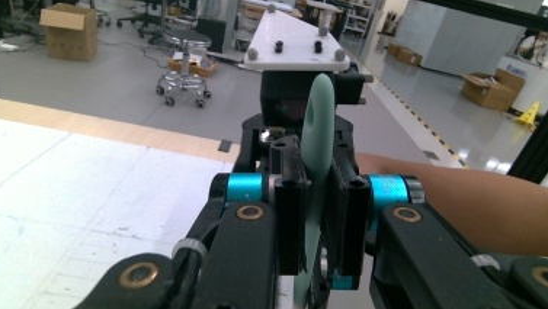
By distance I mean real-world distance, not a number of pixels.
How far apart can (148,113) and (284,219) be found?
2.079m

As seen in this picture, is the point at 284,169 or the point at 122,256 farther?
the point at 122,256

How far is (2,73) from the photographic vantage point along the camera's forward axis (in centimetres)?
201.5

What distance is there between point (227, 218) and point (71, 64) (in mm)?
2863

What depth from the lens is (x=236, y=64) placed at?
3445 mm

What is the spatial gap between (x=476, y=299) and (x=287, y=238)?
0.044m

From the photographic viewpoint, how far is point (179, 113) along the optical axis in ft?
6.815

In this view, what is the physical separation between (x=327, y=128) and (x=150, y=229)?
0.340 m

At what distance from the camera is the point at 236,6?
11.562ft

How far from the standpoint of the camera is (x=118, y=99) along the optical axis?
2053 millimetres

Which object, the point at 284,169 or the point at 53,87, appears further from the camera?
the point at 53,87

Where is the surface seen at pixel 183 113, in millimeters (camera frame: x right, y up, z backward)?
(-598, 272, -2093)

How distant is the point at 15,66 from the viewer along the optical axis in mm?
2125

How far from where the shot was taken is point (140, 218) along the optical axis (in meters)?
0.383

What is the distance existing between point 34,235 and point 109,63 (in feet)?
8.761

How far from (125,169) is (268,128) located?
0.344m

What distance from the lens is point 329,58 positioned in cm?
15.9

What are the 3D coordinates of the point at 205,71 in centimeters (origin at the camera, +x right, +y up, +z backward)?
(-60.2, 73.3, -276.5)

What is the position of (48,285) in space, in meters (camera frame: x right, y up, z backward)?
(-0.204, -0.119, -0.288)

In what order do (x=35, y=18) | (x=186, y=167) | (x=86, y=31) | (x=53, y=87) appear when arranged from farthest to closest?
(x=35, y=18)
(x=86, y=31)
(x=53, y=87)
(x=186, y=167)

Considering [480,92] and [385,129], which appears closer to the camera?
[385,129]

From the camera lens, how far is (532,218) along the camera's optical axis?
0.281 metres

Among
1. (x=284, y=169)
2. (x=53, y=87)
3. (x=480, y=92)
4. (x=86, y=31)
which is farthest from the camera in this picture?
(x=480, y=92)
